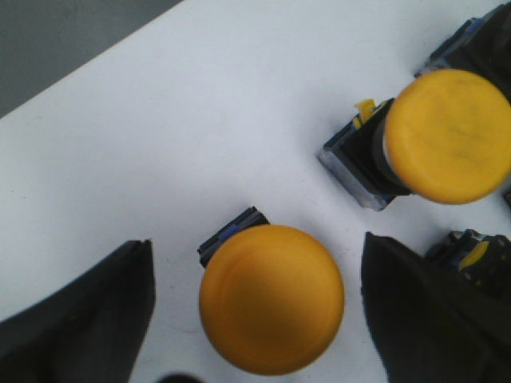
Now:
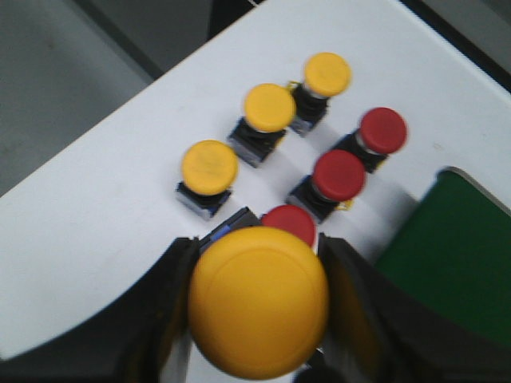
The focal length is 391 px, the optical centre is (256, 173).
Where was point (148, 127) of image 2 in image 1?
[287, 15]
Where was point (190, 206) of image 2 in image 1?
[343, 179]
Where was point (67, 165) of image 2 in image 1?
[143, 65]
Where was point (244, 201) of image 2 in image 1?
hidden
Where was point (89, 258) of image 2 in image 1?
[164, 234]
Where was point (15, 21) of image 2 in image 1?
out of view
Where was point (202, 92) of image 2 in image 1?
out of view
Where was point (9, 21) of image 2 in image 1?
out of view
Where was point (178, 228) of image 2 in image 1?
[314, 206]
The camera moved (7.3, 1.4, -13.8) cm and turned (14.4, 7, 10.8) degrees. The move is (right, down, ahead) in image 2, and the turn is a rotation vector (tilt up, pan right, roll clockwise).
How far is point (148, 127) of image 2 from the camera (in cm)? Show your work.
In image 1: (287, 15)
Lens distortion: small
With the camera's turn undone = (287, 15) rotated by (-14.4, -7, -10.8) degrees = (219, 122)
Shift in x = 219 - 148 = 71 px
Pixels from centre = 219 - 256 = -37 px
Depth = (focal length * move right - pixels from centre * move ahead) / shift = (391 * 7.3 - (-37) * (-13.8)) / 71 = (2854.3 - 510.6) / 71 = 2343.7 / 71 = 33.0 cm
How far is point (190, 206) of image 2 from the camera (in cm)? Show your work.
In image 1: (343, 179)
Lens distortion: small
With the camera's turn undone = (343, 179) rotated by (-14.4, -7, -10.8) degrees = (305, 266)
Shift in x = 305 - 190 = 115 px
Pixels from centre = 305 - 256 = 49 px
Depth = (focal length * move right - pixels from centre * move ahead) / shift = (391 * 7.3 - 49 * (-13.8)) / 115 = (2854.3 - (-676.2)) / 115 = 3530.5 / 115 = 30.7 cm
